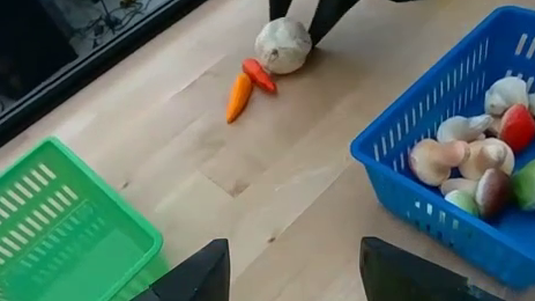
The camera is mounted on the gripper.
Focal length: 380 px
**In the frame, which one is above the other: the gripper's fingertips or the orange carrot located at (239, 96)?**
the orange carrot located at (239, 96)

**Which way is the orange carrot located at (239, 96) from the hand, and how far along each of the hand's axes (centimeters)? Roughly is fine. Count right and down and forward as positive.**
[-3, -2, +23]

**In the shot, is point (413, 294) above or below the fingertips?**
below

